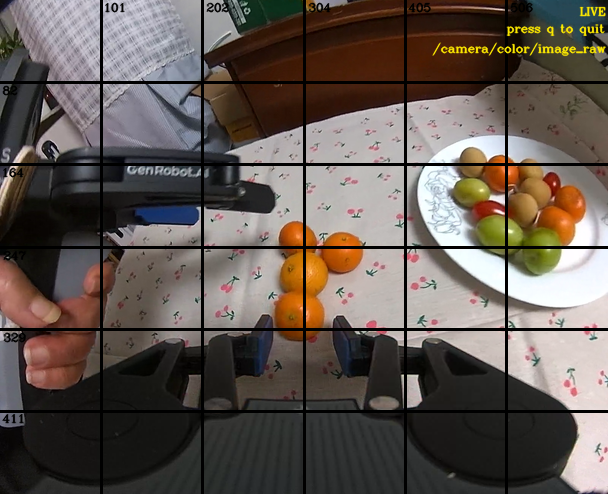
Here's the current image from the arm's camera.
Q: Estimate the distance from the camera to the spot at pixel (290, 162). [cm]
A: 33.2 centimetres
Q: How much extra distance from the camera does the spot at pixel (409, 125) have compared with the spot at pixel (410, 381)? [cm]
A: 16.8 centimetres
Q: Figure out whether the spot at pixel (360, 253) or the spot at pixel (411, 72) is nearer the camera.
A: the spot at pixel (360, 253)
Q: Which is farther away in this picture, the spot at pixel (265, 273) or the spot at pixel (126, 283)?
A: the spot at pixel (126, 283)
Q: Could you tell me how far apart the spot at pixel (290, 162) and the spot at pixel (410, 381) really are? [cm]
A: 27.7 centimetres
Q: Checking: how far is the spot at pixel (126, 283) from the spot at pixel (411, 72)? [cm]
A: 47.4 centimetres
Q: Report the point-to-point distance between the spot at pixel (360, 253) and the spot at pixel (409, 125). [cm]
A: 20.9 centimetres
